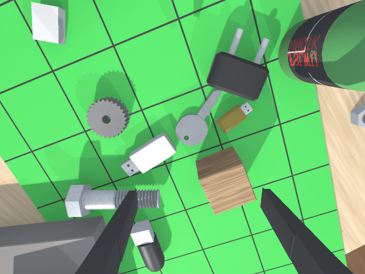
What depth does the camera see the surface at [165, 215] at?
8.1 inches.
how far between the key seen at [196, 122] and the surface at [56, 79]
4.3 inches.
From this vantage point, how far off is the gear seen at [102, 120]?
6.6 inches.
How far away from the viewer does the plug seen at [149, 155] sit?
6.9 inches.
